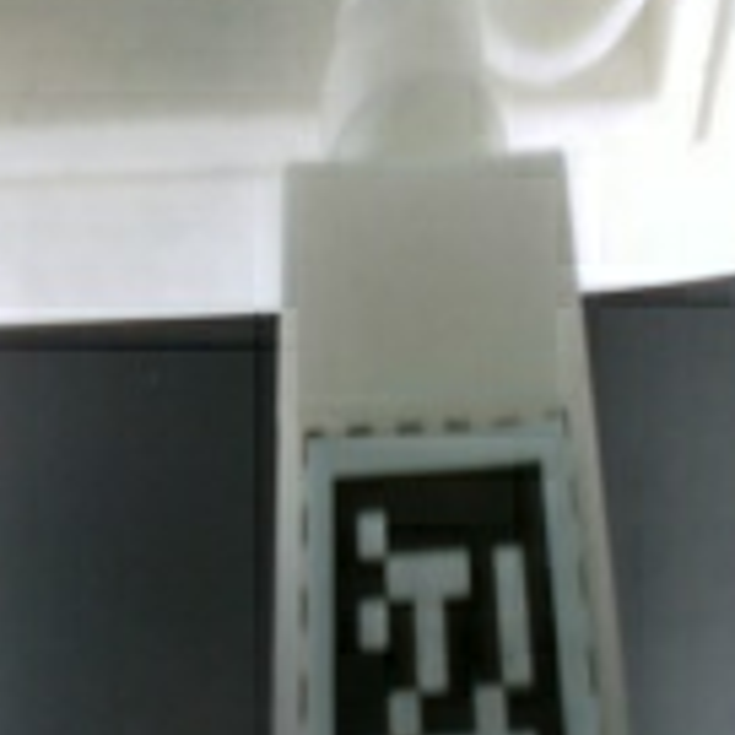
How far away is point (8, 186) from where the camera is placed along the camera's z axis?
0.15 meters

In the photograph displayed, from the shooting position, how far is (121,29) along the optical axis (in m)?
0.15

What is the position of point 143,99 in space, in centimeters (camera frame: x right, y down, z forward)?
(-3.7, -2.5, 14.4)

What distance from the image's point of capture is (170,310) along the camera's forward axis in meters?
0.16

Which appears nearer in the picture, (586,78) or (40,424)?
(586,78)

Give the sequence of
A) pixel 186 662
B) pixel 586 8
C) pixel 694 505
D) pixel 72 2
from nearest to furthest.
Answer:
pixel 586 8
pixel 72 2
pixel 694 505
pixel 186 662

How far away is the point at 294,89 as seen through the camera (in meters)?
0.14

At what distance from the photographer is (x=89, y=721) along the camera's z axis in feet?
0.98

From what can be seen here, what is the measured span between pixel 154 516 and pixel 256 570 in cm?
3.2

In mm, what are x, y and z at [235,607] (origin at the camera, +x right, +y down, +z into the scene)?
(-41, 42, 265)

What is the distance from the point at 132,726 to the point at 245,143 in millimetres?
193

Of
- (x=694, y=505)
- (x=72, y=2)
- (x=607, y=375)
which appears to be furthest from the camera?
(x=694, y=505)

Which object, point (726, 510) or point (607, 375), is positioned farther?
point (726, 510)

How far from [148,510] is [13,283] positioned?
0.09 metres

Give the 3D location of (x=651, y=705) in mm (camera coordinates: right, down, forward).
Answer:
(98, 66, 291)

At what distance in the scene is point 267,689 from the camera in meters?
0.29

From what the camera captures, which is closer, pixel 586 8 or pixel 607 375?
pixel 586 8

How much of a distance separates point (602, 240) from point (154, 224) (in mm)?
79

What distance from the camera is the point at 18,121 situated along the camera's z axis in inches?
5.68

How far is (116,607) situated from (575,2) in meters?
0.19

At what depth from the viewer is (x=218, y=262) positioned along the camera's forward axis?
0.505 ft

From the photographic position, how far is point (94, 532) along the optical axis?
24.7 centimetres

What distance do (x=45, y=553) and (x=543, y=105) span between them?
6.94 inches
